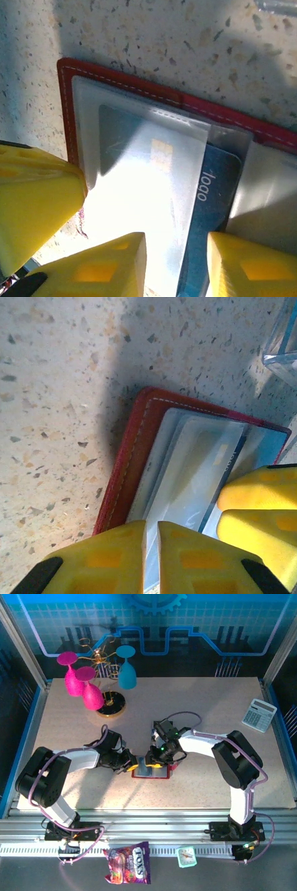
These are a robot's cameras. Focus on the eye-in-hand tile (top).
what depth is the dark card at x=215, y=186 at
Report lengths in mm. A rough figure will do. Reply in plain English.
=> The camera sees the dark card at x=215, y=186 at a depth of 80 millimetres.
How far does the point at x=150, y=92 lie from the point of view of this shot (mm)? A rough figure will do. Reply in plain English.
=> The point at x=150, y=92 is at a depth of 89 millimetres.
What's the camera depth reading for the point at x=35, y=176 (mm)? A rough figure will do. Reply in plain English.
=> In camera coordinates, the point at x=35, y=176 has a depth of 104 millimetres.
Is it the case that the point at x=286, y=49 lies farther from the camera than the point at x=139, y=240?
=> Nope
